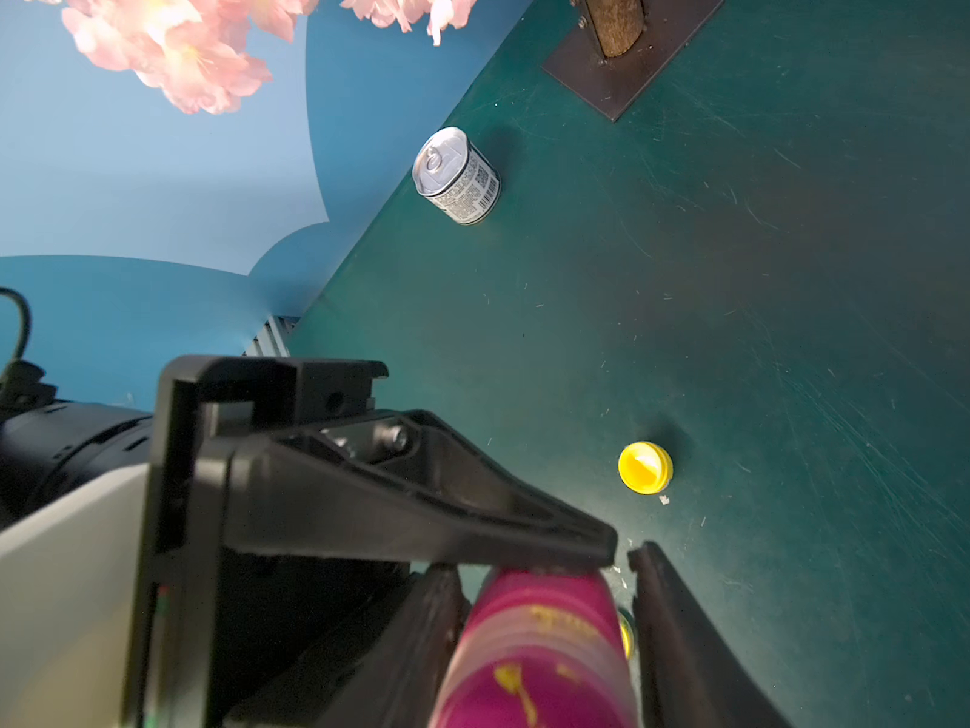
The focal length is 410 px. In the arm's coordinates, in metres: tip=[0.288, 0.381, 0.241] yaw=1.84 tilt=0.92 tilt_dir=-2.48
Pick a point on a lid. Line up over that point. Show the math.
Lid: pixel (536, 687)
Spot straight below the gripper: (691, 531)
Error right in the picture ≈ 0.010 m (measured parallel to the ground, though from here the point appears left of the landing spot)
Error up in the picture ≈ -0.013 m
Picture right, in the arm's axes = (cos(yaw), sin(yaw)) = (cos(1.84), sin(1.84)) = (-0.266, 0.964)
Picture up, in the arm's axes = (-sin(yaw), cos(yaw)) = (-0.964, -0.266)
Move = error right × picture right + error up × picture up = 0.010 × (-0.266, 0.964) + (-0.013) × (-0.964, -0.266) = (0.010, 0.013) m
Target = tip + move = (0.288, 0.381) + (0.010, 0.013) = (0.298, 0.394) m
Distance to move = √(0.010² + 0.013²) = 0.016 m
Already lined up (within 0.02 m)? 0.016 < 0.02, so yes
